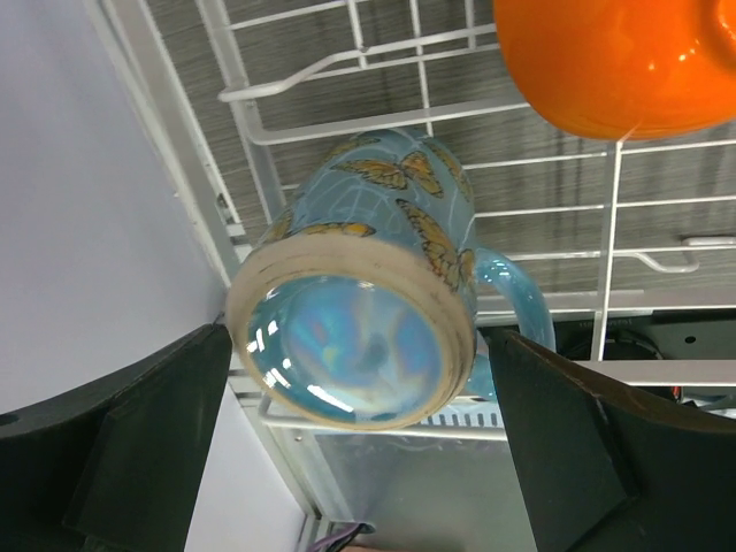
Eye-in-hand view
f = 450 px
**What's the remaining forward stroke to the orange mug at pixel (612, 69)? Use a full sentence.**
The remaining forward travel before the fingers are even with the orange mug at pixel (612, 69) is 4.5cm.

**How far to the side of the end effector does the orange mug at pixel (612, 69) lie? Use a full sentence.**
The lateral move that lines the hand up with the orange mug at pixel (612, 69) is 7.3cm right.

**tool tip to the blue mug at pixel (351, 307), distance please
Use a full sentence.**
Distance from the claw tips to the blue mug at pixel (351, 307) is estimated at 1.8cm.

